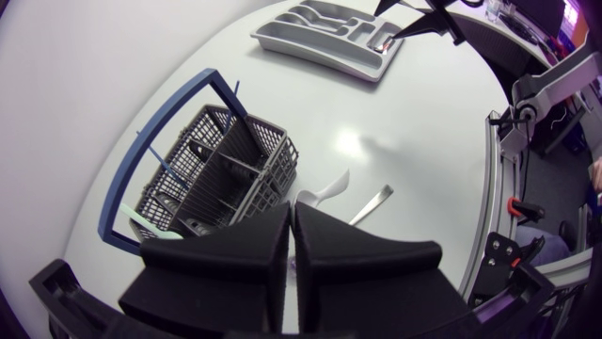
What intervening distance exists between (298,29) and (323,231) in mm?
565

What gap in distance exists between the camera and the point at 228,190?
1.016 feet

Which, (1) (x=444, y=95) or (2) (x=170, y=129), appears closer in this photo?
(1) (x=444, y=95)

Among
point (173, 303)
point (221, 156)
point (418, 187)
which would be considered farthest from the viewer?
point (418, 187)

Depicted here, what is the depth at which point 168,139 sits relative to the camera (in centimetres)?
44.6

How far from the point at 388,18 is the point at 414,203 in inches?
24.54

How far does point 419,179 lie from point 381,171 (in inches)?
2.73

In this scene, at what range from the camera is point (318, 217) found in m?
0.078

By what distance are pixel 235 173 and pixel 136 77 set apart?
0.508 metres

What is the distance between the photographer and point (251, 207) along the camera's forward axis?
250 millimetres

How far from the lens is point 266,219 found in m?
0.077

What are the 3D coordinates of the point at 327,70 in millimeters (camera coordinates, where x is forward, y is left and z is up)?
(467, -83, 195)

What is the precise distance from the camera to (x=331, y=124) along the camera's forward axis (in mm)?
391

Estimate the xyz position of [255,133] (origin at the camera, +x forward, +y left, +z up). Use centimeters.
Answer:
(30.2, 5.3, 2.9)

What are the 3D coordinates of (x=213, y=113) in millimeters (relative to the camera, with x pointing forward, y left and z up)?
(309, 120, 62)

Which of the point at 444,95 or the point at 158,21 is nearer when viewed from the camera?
the point at 444,95

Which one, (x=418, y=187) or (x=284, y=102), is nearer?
(x=418, y=187)

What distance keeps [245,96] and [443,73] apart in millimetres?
502

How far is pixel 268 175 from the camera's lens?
0.261 metres

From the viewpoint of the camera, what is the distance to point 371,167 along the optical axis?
0.338 meters

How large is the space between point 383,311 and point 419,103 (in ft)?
1.496

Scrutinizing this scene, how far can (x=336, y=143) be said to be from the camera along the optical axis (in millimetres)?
370

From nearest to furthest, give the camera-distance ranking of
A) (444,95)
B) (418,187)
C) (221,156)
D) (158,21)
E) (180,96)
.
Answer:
(180,96) → (221,156) → (418,187) → (444,95) → (158,21)
